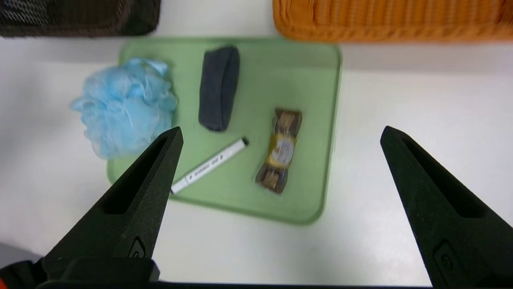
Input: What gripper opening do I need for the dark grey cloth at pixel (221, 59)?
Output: Approximately 2.0 inches.
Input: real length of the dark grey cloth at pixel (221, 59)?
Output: It comes to about 4.8 inches.
